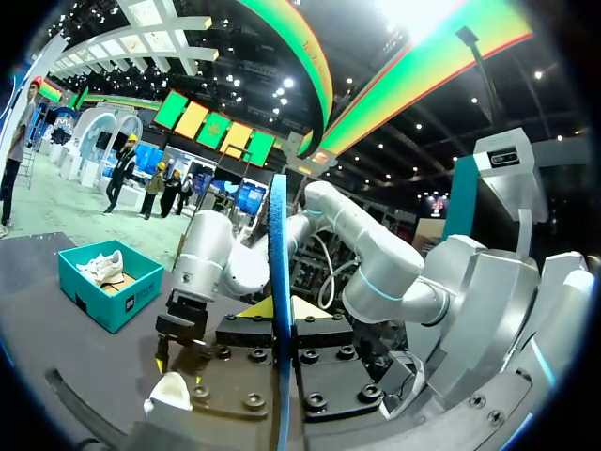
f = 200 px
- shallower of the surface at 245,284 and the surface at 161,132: The surface at 245,284
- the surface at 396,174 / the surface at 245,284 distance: 8.01 m
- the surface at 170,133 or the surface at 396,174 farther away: The surface at 396,174
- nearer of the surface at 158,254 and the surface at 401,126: The surface at 158,254
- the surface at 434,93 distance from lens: 3.03 m
